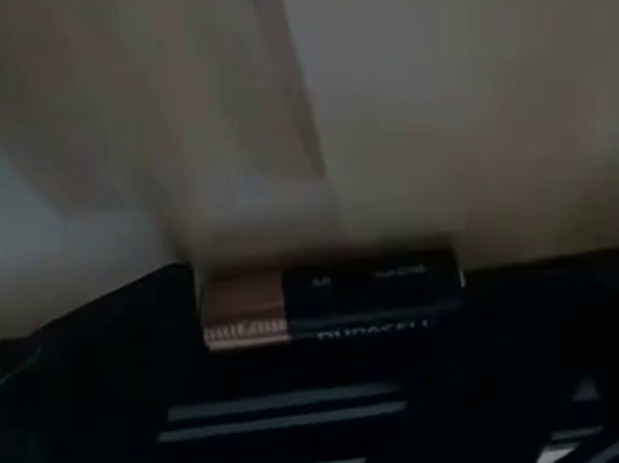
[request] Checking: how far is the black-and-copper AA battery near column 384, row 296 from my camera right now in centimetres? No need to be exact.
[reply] 10
